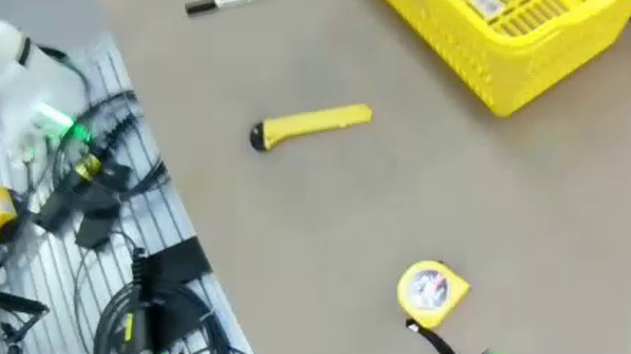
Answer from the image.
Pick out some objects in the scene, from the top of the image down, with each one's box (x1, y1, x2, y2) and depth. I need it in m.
- yellow utility knife: [250, 103, 373, 152], 0.600 m
- yellow tape measure: [397, 261, 470, 328], 0.488 m

